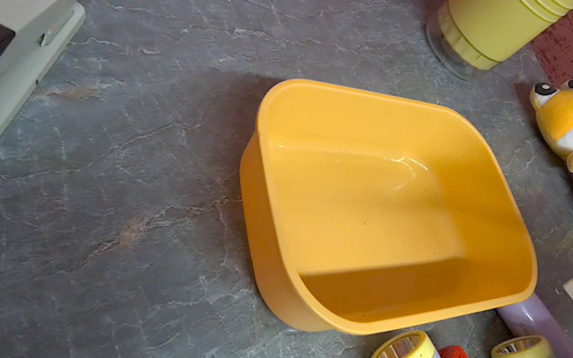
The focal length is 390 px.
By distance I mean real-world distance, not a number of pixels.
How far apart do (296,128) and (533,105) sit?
1.446 ft

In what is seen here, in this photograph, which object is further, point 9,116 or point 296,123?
point 296,123

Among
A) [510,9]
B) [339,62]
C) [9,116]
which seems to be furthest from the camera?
[510,9]

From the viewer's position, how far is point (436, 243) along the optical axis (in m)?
0.365

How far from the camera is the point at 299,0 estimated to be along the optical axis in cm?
43.5

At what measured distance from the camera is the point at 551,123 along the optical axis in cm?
54.3

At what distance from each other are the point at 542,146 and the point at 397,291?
0.399m

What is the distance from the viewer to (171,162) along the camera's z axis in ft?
0.907

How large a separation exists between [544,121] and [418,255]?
0.354 m

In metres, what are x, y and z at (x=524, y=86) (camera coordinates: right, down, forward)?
(0.386, -0.142, 0.632)

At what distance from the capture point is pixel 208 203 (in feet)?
0.907

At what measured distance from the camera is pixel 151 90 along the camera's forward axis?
294 mm

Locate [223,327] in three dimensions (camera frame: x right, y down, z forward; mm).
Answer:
(-39, 87, 246)

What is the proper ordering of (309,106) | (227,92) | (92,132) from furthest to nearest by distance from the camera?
(227,92) → (309,106) → (92,132)

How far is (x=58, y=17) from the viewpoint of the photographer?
0.258m

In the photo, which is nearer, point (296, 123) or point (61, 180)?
point (61, 180)

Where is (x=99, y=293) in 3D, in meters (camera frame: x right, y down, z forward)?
(-0.105, 0.060, 0.221)

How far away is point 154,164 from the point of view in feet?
0.884

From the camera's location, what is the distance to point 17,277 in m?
0.206

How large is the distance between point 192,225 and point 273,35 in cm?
21.1

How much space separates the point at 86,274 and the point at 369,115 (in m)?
0.233

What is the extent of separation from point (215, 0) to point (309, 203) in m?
0.205

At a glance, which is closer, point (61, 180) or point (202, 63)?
point (61, 180)
